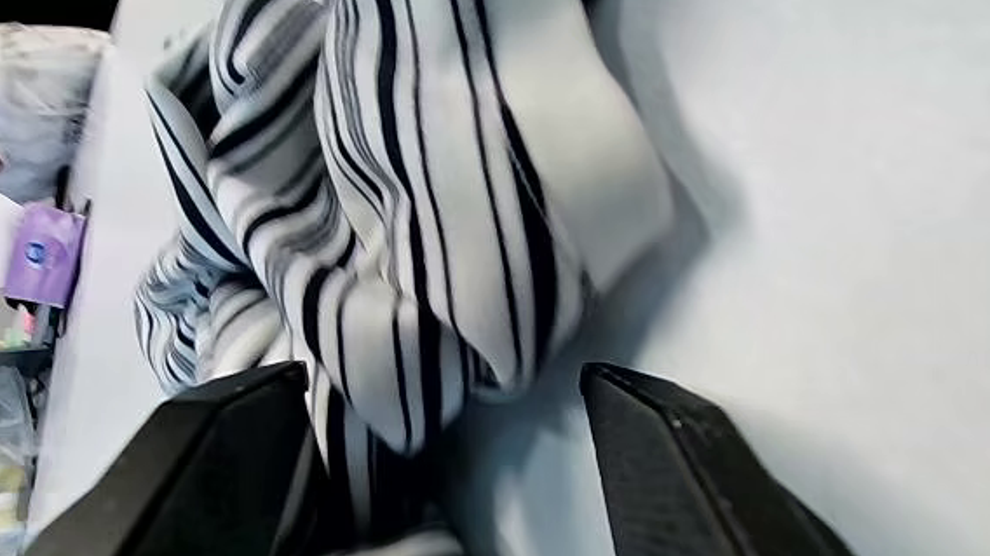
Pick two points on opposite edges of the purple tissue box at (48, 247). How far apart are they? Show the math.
Physical size ≈ 11.3 cm
Endpoints: (33, 302), (58, 211)
Size in pixels = √((58 − 33)² + (302 − 211)²) = 94 px
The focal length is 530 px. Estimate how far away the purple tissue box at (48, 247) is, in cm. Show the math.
Distance from the camera = focal length × physical size ÷ size in pixels = 530 × 11.3 ÷ 94 = 63.7 cm
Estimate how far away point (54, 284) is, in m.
0.638
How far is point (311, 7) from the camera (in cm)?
13.5
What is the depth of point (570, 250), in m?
0.087
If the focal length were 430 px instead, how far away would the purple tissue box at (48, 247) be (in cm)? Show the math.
Distance from the camera = focal length × physical size ÷ size in pixels = 430 × 11.3 ÷ 94 = 51.7 cm
